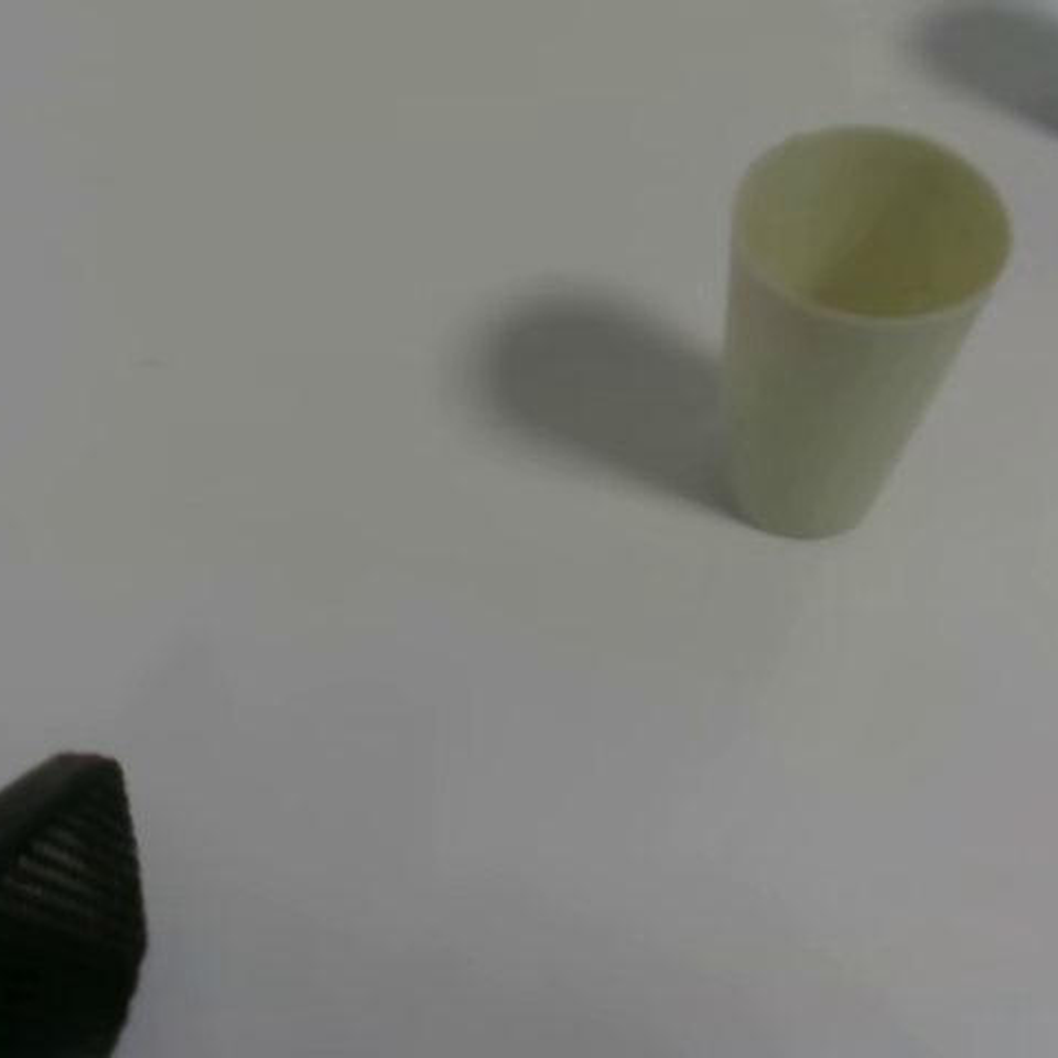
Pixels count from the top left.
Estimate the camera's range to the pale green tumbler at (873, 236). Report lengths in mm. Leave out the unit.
338
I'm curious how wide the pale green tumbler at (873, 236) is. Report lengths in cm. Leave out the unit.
5.7
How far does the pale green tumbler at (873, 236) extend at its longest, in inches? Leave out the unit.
4.1
